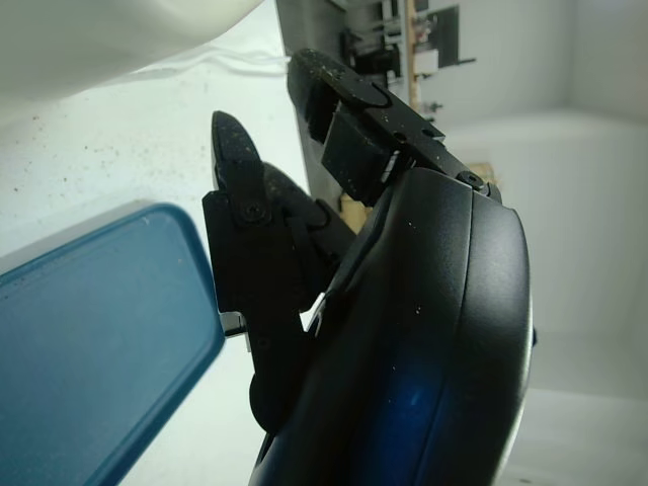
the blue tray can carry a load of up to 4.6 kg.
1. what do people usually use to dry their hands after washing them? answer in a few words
a towel
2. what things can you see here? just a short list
black gripper, blue tray, white surface, pale rounded object
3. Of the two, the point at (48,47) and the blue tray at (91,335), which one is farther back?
As for the point at (48,47) and the blue tray at (91,335), the farther away is the blue tray at (91,335).
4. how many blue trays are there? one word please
one
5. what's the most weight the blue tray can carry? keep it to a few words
4.6 kg
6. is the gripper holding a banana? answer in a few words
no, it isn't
